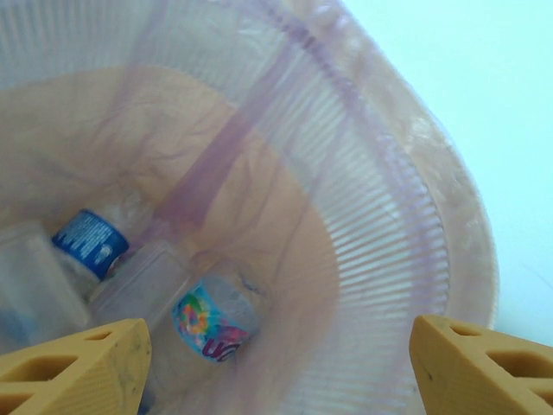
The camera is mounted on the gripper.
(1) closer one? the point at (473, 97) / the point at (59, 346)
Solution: the point at (59, 346)
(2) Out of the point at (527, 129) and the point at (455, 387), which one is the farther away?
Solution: the point at (527, 129)
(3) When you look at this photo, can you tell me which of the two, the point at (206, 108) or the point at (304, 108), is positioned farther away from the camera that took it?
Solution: the point at (206, 108)
